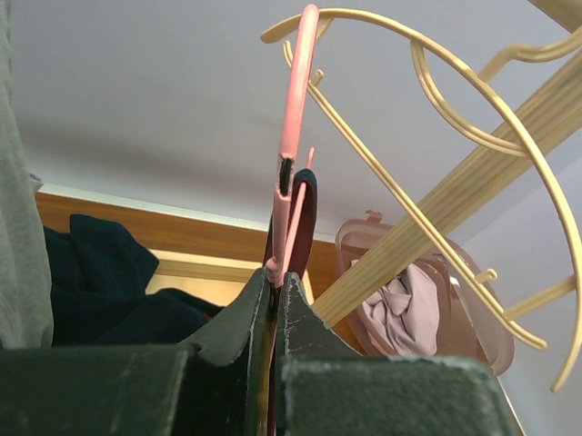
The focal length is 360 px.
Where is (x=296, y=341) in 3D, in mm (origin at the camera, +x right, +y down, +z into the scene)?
(0, 27, 78)

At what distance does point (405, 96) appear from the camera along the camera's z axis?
0.594 meters

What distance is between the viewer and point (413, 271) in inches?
30.22

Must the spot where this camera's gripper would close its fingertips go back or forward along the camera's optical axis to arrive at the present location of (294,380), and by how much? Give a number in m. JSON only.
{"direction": "back", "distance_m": 0.116}

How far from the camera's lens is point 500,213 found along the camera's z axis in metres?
0.924

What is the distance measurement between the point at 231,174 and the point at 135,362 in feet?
2.157

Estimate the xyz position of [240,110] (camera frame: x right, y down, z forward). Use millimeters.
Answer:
(-91, -178, 571)

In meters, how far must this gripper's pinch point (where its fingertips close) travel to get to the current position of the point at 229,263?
0.470

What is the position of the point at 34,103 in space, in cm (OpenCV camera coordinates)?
(-37.8, -17.0, 50.4)

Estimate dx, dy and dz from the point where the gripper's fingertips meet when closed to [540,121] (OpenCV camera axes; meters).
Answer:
(0.216, -0.109, 0.150)

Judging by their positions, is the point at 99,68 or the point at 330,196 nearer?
the point at 99,68

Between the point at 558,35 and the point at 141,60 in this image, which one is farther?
the point at 558,35

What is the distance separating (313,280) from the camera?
2.416ft

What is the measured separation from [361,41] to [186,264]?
1.423ft

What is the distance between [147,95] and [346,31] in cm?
30.5

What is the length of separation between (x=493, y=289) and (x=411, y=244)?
65.9 centimetres

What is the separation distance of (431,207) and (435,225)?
0.84 inches

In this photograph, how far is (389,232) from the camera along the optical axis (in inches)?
17.43

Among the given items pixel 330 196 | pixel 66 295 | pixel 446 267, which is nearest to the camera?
pixel 66 295

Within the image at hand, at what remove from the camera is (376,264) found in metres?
0.453

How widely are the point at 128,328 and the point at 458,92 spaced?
61.4 cm

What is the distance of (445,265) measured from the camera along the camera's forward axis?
89.6 centimetres

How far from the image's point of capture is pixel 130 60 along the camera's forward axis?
1.579 ft

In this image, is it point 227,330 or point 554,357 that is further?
point 554,357

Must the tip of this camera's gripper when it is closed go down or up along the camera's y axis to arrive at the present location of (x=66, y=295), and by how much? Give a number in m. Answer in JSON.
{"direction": "down", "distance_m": 0.059}

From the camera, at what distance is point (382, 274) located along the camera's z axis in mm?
441

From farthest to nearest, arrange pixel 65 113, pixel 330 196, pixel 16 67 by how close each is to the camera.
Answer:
pixel 330 196, pixel 65 113, pixel 16 67
